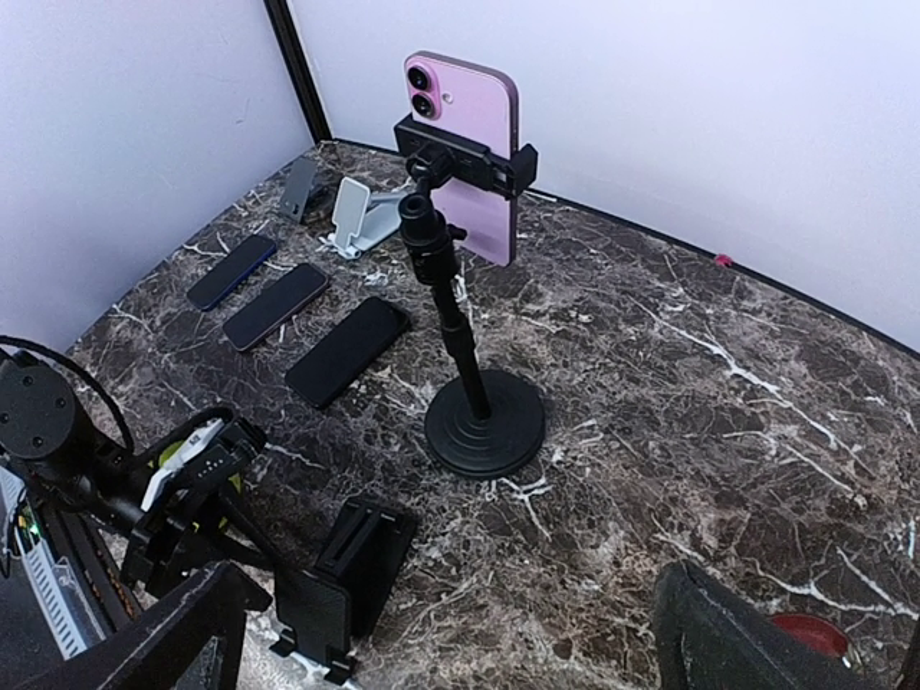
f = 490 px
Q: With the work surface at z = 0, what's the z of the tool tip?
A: The drop is 0.298 metres.
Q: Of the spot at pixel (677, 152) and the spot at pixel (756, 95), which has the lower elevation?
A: It's the spot at pixel (677, 152).
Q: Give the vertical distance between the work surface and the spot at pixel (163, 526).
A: Its height is 0.159 metres.
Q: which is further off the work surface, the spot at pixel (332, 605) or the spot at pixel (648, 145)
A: The spot at pixel (648, 145) is higher.
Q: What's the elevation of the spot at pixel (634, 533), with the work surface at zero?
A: Its height is 0.000 metres.
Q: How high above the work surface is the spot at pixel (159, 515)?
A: Its height is 0.164 metres.
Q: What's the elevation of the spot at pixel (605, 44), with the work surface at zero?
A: Its height is 0.224 metres.
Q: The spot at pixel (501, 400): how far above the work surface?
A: Its height is 0.017 metres.
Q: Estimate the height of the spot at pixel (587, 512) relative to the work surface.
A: It's 0.000 metres up.
